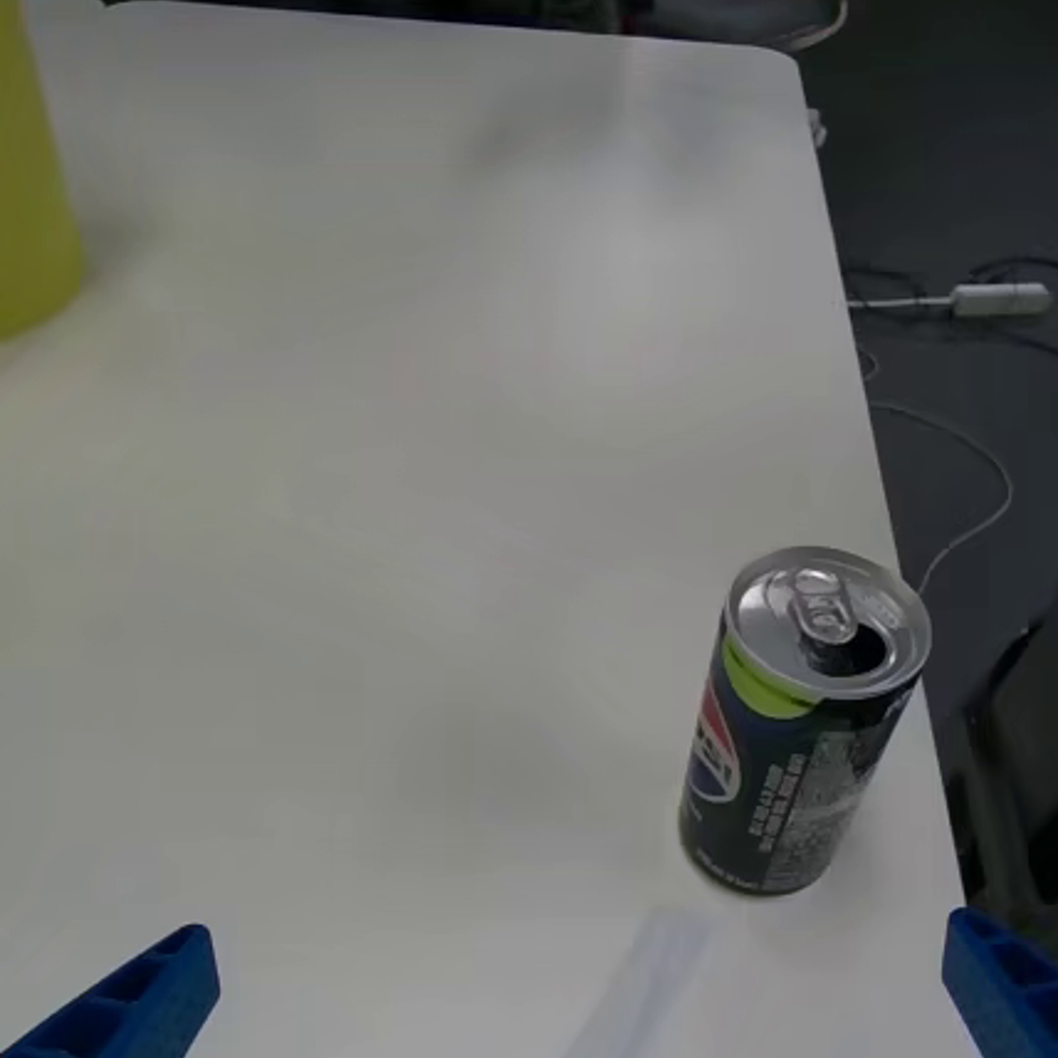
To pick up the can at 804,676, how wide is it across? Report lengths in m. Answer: 0.049 m
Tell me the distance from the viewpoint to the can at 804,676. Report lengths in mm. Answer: 232 mm
